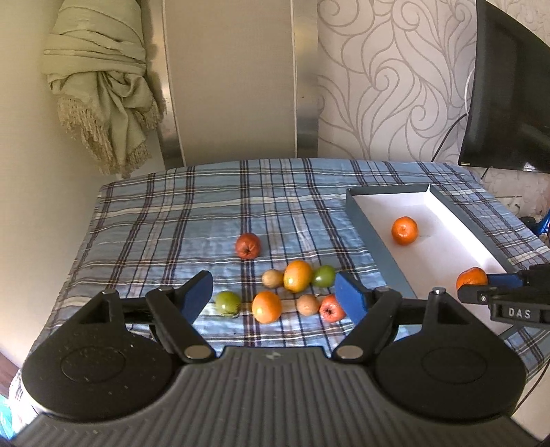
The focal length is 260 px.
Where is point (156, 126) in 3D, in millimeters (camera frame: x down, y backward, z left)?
(-214, -546, 282)

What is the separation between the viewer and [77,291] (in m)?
0.28

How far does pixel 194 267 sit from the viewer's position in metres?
0.32

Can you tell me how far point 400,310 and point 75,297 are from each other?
386mm

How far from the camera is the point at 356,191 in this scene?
1.310ft

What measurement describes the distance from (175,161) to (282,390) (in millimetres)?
636

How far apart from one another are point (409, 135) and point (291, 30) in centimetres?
44.4

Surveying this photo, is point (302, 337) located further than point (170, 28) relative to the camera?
No

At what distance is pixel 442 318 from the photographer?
75 mm

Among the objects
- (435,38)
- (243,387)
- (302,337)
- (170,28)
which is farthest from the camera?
(435,38)

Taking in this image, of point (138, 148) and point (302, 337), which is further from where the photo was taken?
point (138, 148)

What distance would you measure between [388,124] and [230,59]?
45.0 centimetres

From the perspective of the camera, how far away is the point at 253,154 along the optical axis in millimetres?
620

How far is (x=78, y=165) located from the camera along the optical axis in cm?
43.4

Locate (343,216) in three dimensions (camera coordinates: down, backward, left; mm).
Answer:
(1, -404, -111)

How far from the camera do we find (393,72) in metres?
0.55

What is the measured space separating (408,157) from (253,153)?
1.525 feet

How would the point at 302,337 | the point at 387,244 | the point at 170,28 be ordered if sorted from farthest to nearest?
1. the point at 170,28
2. the point at 387,244
3. the point at 302,337

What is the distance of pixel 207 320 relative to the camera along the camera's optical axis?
0.26 metres

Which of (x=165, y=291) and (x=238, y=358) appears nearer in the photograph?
(x=238, y=358)

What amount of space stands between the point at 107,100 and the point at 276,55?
1.216 ft

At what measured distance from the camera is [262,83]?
1.715 feet

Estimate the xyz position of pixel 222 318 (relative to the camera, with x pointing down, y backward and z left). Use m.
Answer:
(0.111, -0.260, 0.056)
